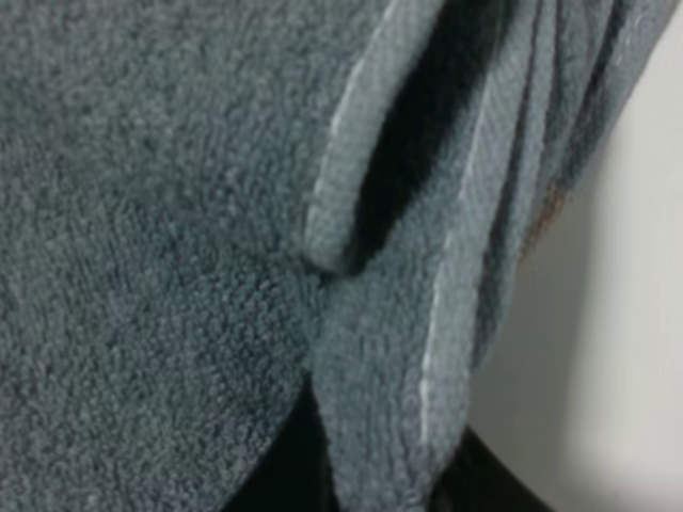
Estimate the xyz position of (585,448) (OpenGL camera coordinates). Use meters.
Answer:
(0.043, -0.034, -0.116)

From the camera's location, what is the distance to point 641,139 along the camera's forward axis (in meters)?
0.12

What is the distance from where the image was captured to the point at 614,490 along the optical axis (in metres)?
0.12

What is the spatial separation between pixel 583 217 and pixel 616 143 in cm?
1.4

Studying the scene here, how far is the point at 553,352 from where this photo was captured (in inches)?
4.58

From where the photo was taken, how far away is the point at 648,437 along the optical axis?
116mm

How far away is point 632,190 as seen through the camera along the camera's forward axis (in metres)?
0.12

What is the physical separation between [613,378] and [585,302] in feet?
0.05

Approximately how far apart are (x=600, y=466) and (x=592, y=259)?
37mm

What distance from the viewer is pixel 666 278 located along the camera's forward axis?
11.6 centimetres

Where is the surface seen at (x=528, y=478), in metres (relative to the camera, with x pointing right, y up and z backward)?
(0.033, -0.040, -0.117)

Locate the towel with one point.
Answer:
[161,213]

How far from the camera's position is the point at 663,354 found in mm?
116

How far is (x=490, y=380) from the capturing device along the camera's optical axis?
0.12 m
